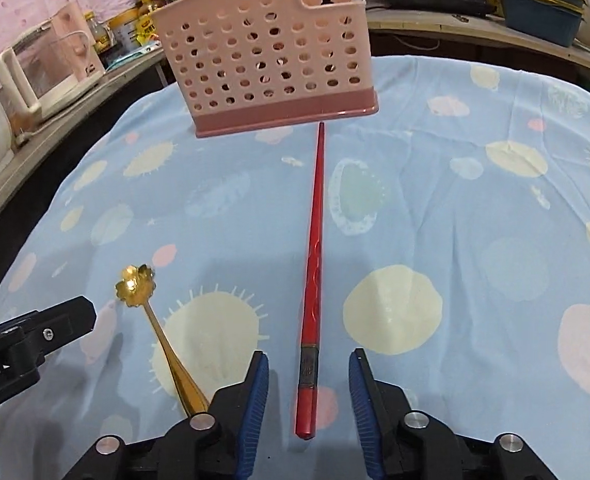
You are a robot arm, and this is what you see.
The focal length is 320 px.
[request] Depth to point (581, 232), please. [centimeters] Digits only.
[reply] 13.7
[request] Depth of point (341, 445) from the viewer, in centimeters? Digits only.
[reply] 10.4
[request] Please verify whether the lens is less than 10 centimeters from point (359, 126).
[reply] No.
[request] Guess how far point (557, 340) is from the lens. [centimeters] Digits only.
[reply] 10.5
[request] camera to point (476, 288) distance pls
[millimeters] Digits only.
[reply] 135
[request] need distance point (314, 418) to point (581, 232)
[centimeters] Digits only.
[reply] 18.7
